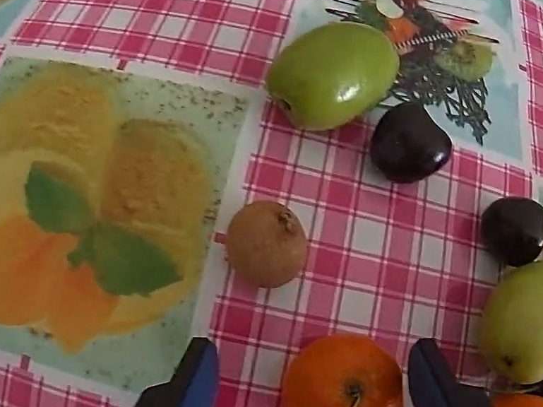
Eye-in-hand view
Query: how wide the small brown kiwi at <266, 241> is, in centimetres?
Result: 2.5
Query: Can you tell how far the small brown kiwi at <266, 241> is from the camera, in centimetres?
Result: 12.7
